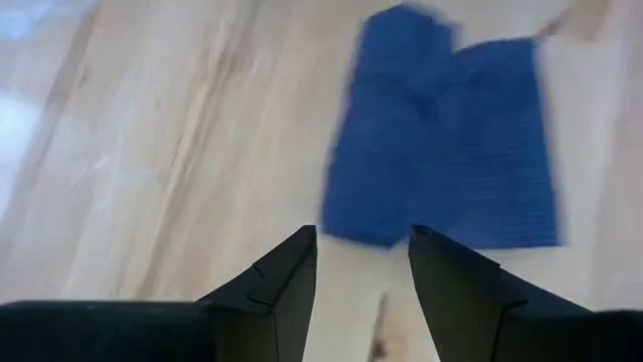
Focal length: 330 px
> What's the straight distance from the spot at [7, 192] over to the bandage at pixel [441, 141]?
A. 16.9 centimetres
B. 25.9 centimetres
B
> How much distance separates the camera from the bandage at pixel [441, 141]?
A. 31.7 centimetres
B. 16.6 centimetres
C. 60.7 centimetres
B
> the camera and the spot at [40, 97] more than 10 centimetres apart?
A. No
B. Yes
B
